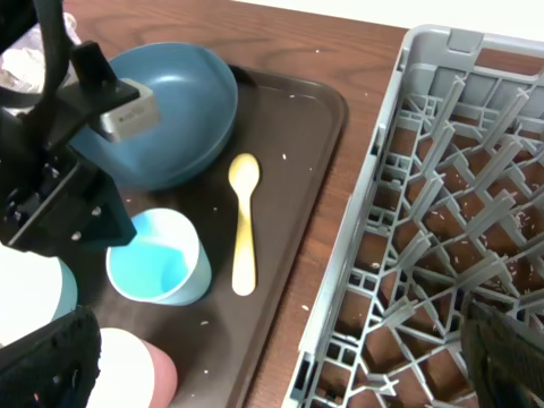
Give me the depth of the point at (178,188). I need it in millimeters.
About 415 mm
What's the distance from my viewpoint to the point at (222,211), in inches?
About 16 in
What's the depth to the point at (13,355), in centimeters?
About 7 cm
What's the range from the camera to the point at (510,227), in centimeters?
About 35 cm
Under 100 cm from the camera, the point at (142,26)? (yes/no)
Yes
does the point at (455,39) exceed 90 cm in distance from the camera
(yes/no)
No
